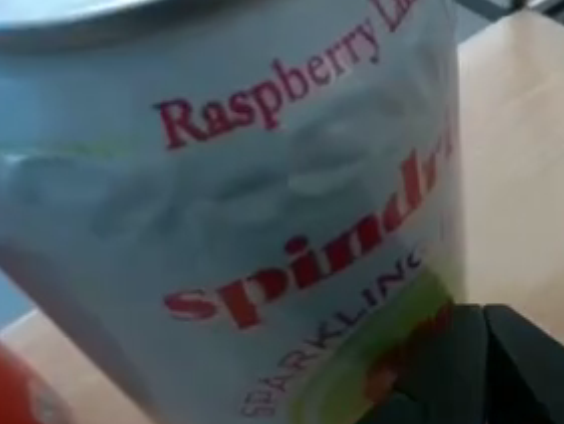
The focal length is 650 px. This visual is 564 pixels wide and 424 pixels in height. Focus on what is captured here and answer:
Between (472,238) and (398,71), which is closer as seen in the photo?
(398,71)

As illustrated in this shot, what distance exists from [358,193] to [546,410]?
31 mm

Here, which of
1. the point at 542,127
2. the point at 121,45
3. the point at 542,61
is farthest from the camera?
the point at 542,61

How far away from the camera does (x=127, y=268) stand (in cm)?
7.0

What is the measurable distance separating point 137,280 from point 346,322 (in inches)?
1.04

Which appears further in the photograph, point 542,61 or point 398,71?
point 542,61

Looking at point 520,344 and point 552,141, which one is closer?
point 520,344

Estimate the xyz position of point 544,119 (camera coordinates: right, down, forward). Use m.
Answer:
(0.087, -0.031, 0.204)

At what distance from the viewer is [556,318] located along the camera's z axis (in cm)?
15.6

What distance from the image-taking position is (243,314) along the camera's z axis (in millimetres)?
77

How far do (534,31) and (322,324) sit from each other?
197mm

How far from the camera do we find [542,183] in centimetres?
18.6

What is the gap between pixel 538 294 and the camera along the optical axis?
0.532ft

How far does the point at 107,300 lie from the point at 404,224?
3.4 centimetres

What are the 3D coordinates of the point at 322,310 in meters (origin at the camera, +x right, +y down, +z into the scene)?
(0.005, 0.012, 0.080)

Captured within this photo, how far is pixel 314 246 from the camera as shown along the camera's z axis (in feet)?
0.24

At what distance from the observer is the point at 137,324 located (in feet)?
0.26

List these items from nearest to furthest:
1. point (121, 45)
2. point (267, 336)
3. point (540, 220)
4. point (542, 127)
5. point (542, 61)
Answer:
point (121, 45) → point (267, 336) → point (540, 220) → point (542, 127) → point (542, 61)

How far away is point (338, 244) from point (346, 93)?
0.68 inches

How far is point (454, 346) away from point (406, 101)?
0.03 m

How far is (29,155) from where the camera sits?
6.4 cm

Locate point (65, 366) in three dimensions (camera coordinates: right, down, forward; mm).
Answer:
(-55, 40, 184)

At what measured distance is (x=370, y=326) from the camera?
8.6 centimetres
